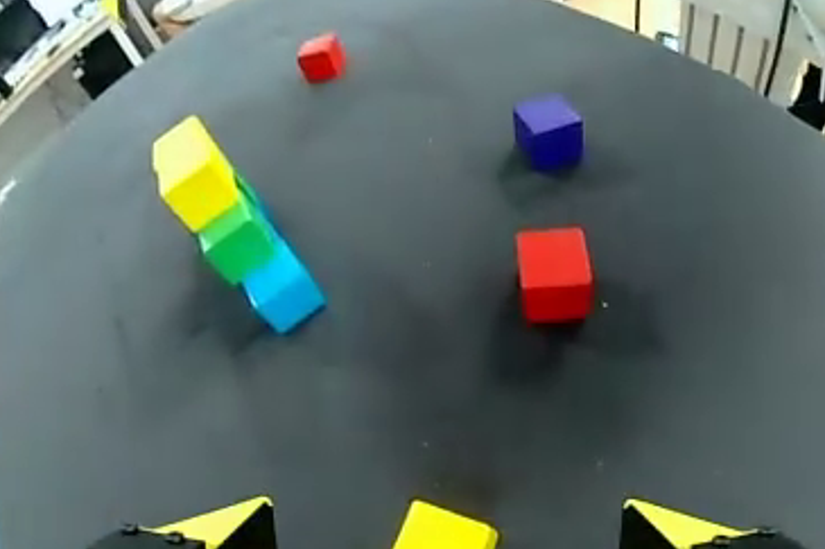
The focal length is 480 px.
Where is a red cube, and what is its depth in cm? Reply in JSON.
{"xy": [554, 276], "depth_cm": 19.6}
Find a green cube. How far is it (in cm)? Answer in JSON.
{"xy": [238, 245], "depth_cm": 21.4}
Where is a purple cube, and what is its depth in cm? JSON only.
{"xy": [545, 120], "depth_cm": 24.1}
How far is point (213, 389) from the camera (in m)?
0.24
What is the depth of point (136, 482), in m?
0.22
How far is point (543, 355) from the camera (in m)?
0.21
